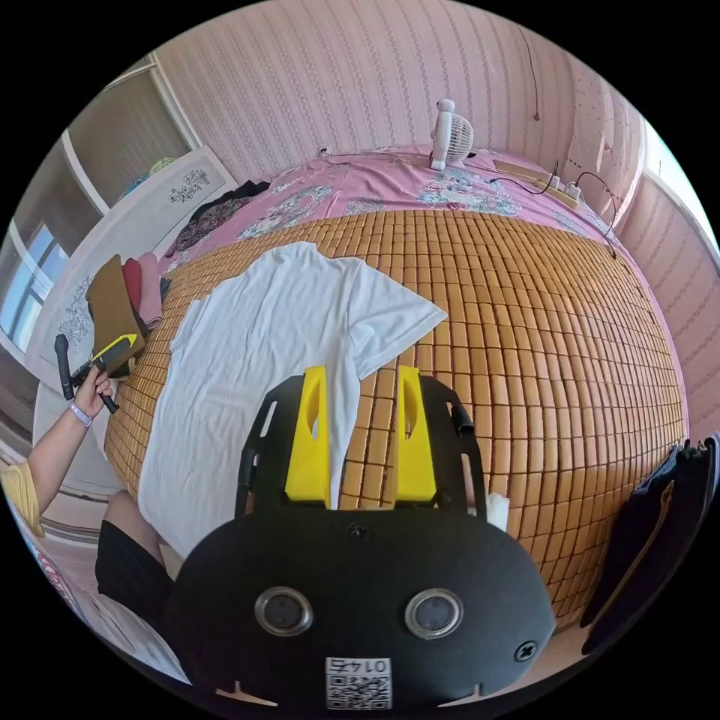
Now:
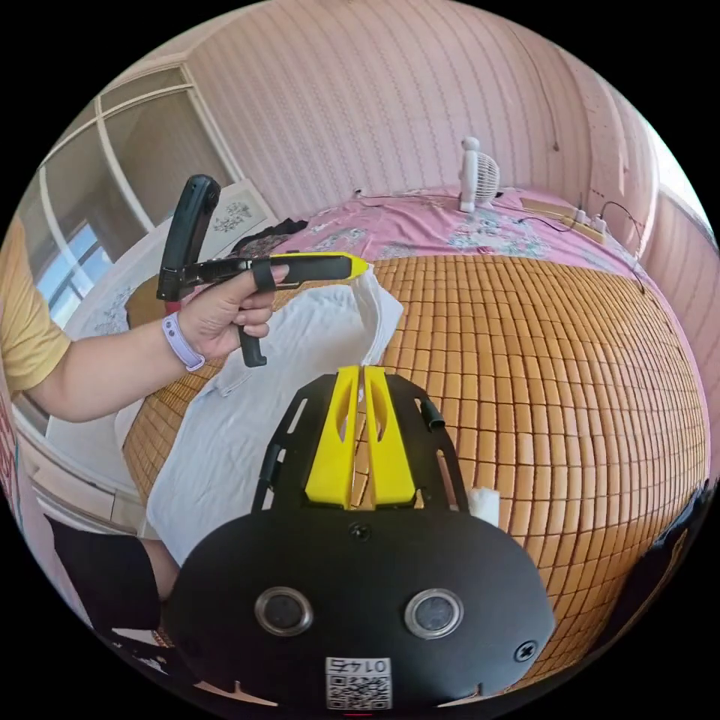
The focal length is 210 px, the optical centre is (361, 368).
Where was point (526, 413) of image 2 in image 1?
[498, 357]
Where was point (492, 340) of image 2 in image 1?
[462, 289]
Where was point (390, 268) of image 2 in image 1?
[358, 223]
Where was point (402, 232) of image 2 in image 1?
[370, 188]
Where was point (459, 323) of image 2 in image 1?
[429, 274]
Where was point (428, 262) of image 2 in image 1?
[397, 216]
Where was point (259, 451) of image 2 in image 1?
[235, 420]
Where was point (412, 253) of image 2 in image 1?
[380, 208]
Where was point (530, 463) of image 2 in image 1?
[505, 404]
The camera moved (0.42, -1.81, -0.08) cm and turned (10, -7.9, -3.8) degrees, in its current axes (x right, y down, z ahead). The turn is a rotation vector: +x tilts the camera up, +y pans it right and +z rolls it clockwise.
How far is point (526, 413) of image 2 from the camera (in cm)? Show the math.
Match in image 1: (498, 357)
Lens distortion: too large to triangulate
Estimated depth ~ 22.6 cm
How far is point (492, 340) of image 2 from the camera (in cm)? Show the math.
Match in image 1: (462, 289)
Lens distortion: too large to triangulate
Estimated depth ~ 30.7 cm
